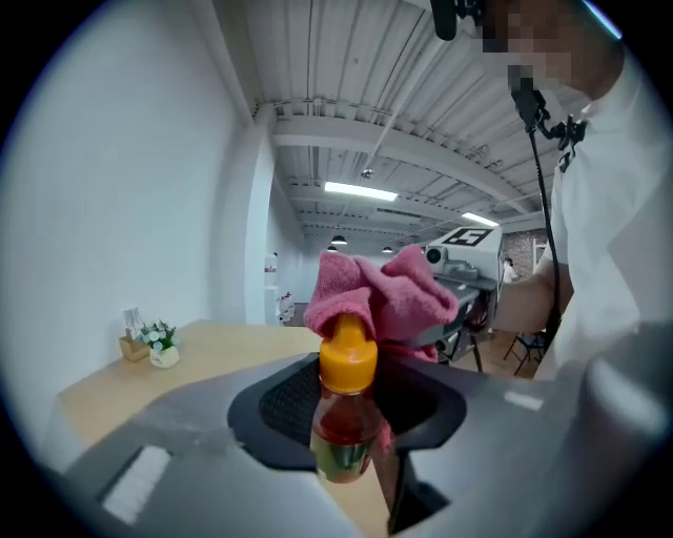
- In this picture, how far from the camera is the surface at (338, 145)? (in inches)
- Estimated at 63.6 inches.
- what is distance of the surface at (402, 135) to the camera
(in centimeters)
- Looks like 159.3 centimeters.
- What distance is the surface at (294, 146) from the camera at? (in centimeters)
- The camera is 200.8 centimeters from the surface at (294, 146).
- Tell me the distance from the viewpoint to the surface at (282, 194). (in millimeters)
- That's 2874 millimeters.
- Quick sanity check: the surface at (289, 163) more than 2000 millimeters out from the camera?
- yes
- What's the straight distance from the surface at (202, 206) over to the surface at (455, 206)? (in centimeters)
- Best guess: 498.4 centimeters.
